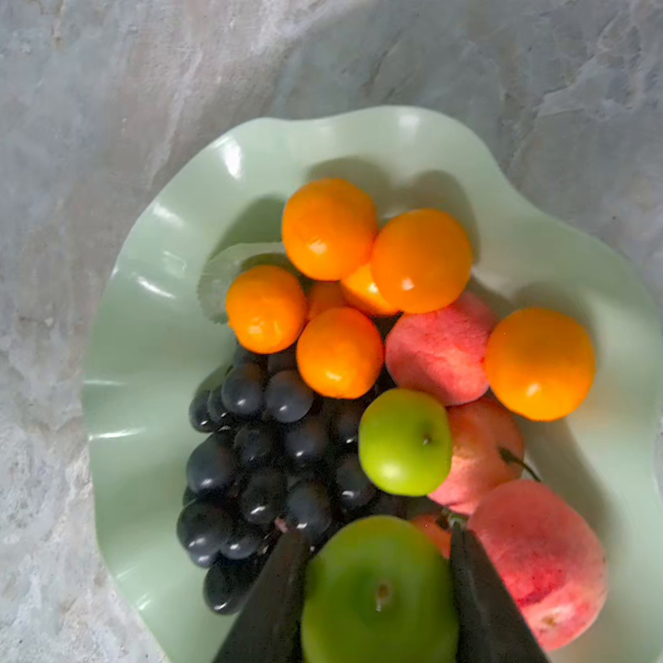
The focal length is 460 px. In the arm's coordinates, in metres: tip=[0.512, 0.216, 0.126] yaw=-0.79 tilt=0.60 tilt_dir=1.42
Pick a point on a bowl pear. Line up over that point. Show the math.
Bowl pear: pixel (404, 442)
Going straight down, the gripper lands at: (371, 555)
Gap right in the picture ~ -0.009 m (measured in the arm's xy plane; from this camera angle, the point appears right of the landing spot)
Gap up in the picture ~ 0.007 m
Picture right, in the arm's axes = (cos(yaw), sin(yaw)) = (cos(-0.79), sin(-0.79)) = (0.704, -0.710)
Picture up, in the arm's axes = (-sin(yaw), cos(yaw)) = (0.710, 0.704)
Move = gap right * picture right + gap up * picture up = -0.009 * (0.704, -0.710) + 0.007 * (0.710, 0.704) = (-0.001, 0.011) m
New position = tip + move = (0.512, 0.216) + (-0.001, 0.011) = (0.511, 0.227) m
Length of the move = sqrt((-0.001)**2 + 0.011**2) = 0.011 m
Lined up before moving (within 0.02 m)? 0.011 < 0.02, so yes
